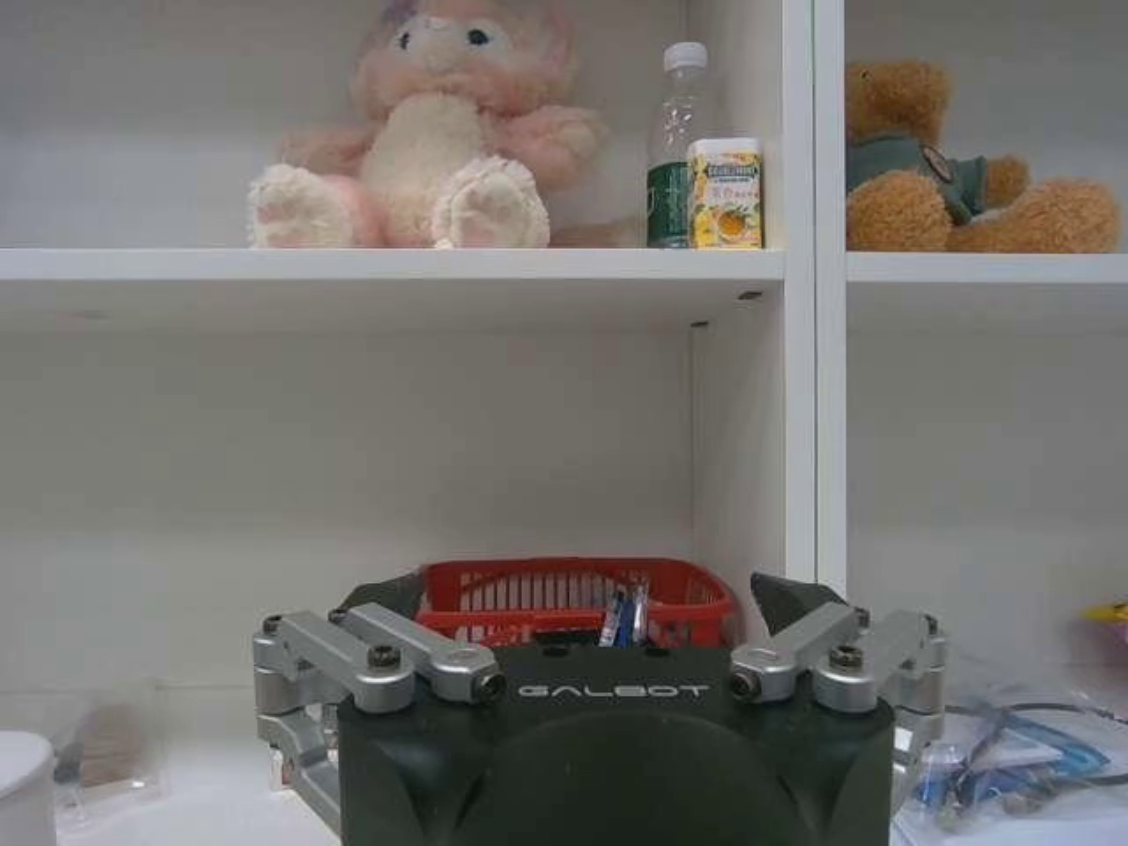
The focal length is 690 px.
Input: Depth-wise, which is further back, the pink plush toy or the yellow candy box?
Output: pink plush toy
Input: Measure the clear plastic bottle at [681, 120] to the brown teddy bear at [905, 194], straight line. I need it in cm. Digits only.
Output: 17.0
